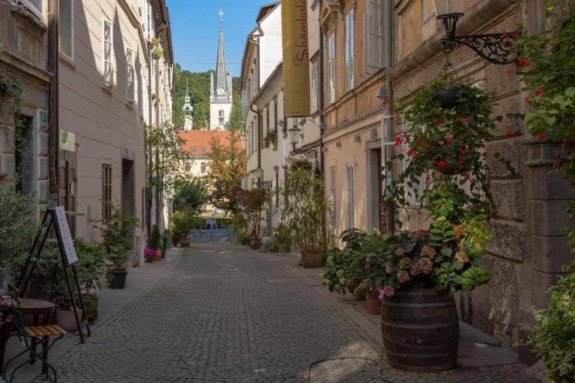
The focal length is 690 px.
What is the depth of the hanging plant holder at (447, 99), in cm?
652.3
